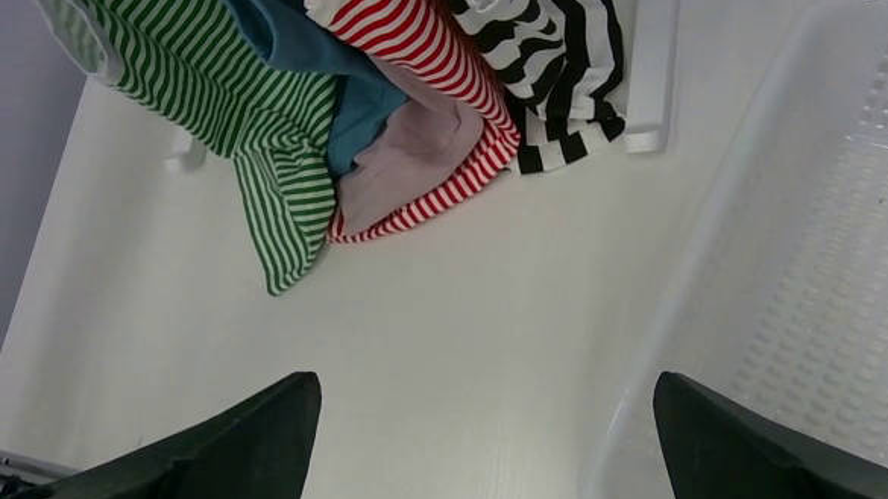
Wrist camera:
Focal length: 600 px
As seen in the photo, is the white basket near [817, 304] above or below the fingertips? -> above
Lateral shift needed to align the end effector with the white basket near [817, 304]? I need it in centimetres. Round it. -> 22 right
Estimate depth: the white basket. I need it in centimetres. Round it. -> 40
